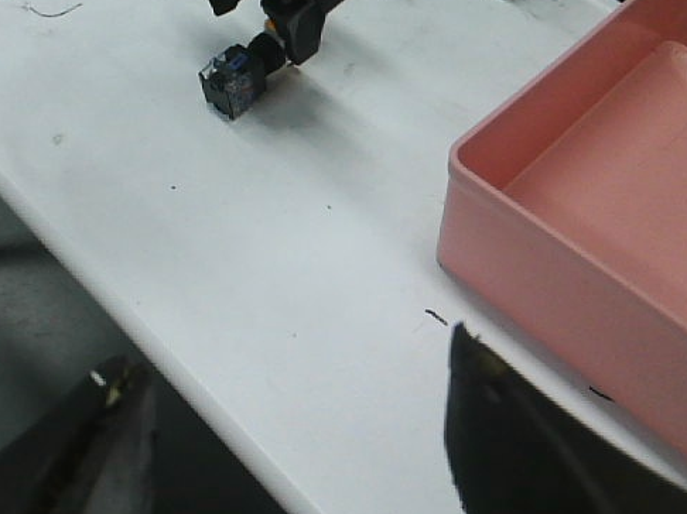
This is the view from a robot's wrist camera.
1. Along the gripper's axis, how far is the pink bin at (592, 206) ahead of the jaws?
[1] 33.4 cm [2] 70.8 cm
1
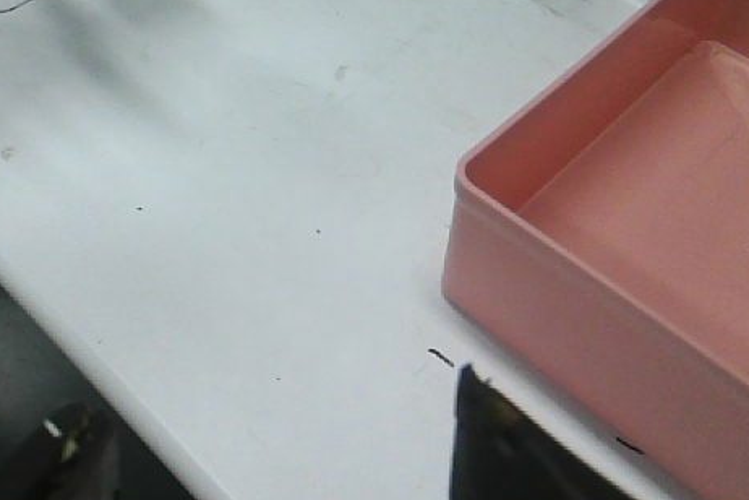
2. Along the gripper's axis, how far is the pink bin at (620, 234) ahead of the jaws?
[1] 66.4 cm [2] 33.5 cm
2
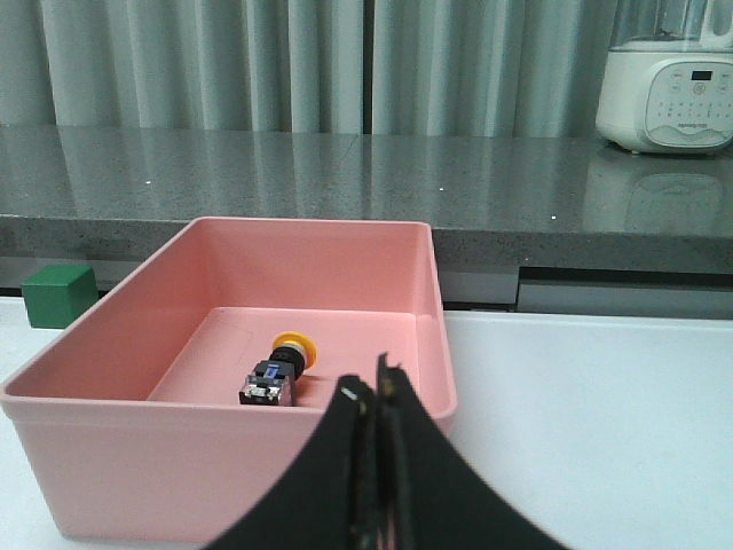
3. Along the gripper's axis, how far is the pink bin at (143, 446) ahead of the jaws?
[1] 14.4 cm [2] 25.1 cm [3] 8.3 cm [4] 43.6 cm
1
